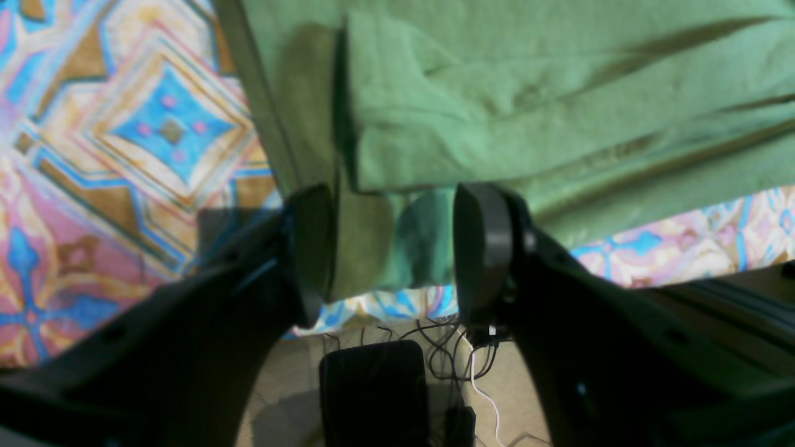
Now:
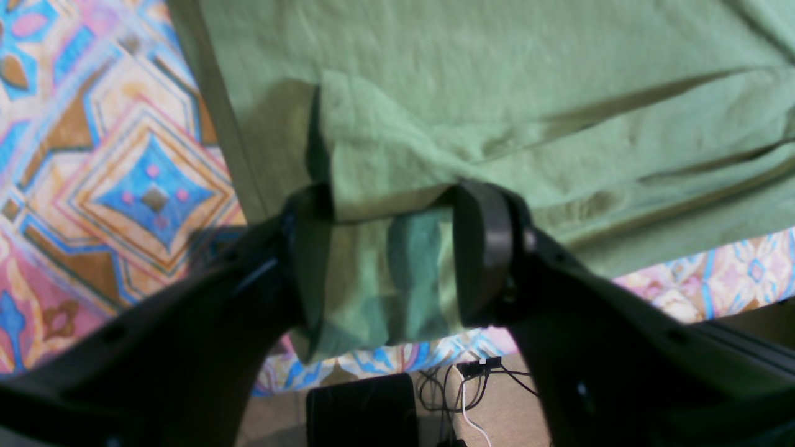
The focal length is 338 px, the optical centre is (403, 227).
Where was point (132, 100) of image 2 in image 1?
[147, 26]
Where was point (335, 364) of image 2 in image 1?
[358, 306]
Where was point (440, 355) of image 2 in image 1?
hidden
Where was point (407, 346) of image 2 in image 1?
[431, 290]
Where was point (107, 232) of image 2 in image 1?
[125, 165]
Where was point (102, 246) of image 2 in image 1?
[121, 180]
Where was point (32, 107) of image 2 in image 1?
[49, 38]
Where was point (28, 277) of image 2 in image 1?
[42, 212]
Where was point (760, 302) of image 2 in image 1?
[789, 255]
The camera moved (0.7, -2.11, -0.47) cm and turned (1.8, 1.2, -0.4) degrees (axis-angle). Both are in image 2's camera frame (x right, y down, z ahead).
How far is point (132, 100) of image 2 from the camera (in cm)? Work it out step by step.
Match in image 1: (147, 26)
Lens distortion: small
With the camera's turn undone = (147, 26) rotated by (-1.8, -1.2, 0.4) degrees = (142, 35)
Disparity in y = 35 - 100 = -65 px
Pixels from centre = 35 - 227 = -192 px
Depth = (focal length * move down - pixels from centre * move ahead) / disparity = (338 * (-2.11) - (-192) * (-0.47)) / (-65) = (-713.18 - 90.24) / (-65) = -803.42 / (-65) = 12.4 cm
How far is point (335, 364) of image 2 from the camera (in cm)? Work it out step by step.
Match in image 1: (358, 306)
Lens distortion: small
With the camera's turn undone = (358, 306) rotated by (-1.8, -1.2, 0.4) degrees = (350, 317)
Disparity in y = 317 - 364 = -47 px
Pixels from centre = 317 - 227 = 90 px
Depth = (focal length * move down - pixels from centre * move ahead) / disparity = (338 * (-2.11) - 90 * (-0.47)) / (-47) = (-713.18 - (-42.3)) / (-47) = -670.88 / (-47) = 14.3 cm
